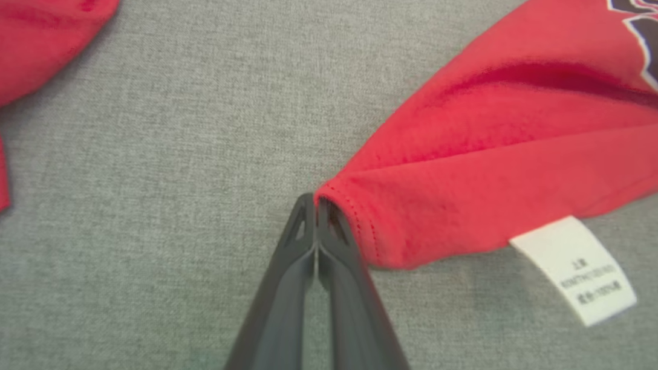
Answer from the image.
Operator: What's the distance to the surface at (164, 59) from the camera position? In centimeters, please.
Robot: 12.2
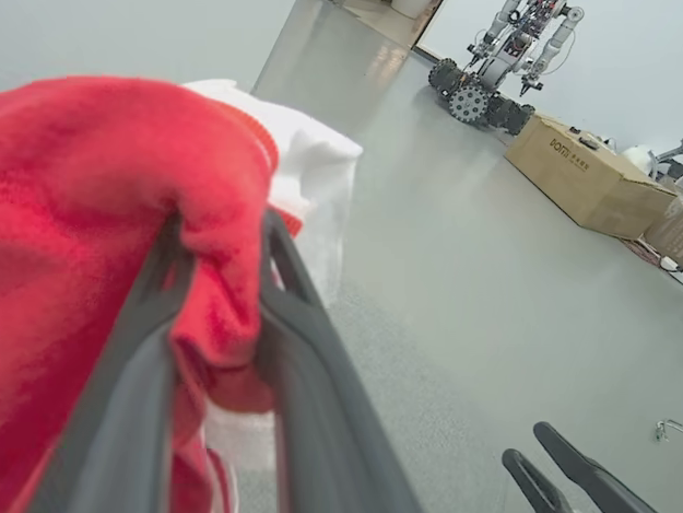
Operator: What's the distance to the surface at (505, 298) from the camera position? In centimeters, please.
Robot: 162.1
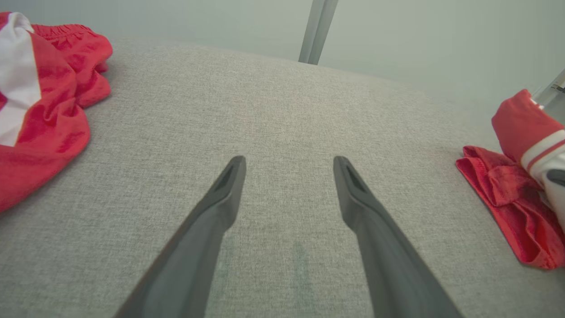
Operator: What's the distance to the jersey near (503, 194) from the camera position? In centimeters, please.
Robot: 19.3
